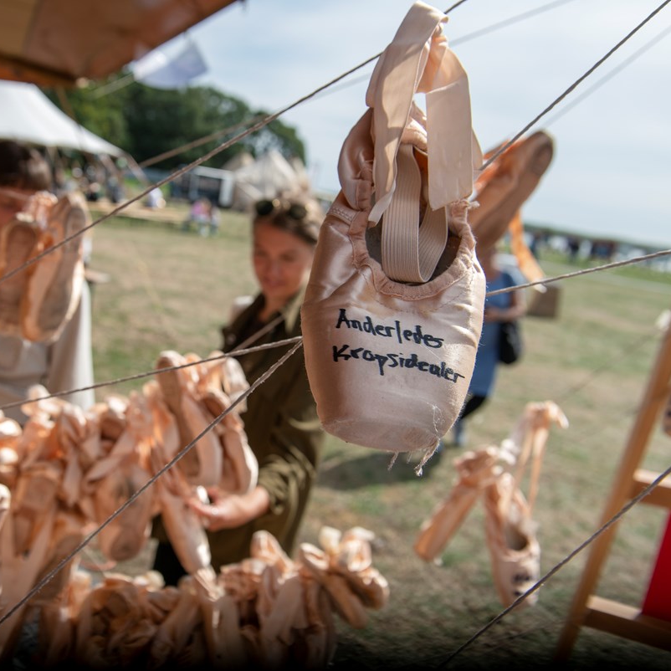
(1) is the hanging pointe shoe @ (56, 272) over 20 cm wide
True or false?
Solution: False
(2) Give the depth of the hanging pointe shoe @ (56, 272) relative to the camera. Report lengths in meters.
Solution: It's about 1.64 m away.
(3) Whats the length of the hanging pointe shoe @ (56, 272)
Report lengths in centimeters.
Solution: 24 cm, roughly.
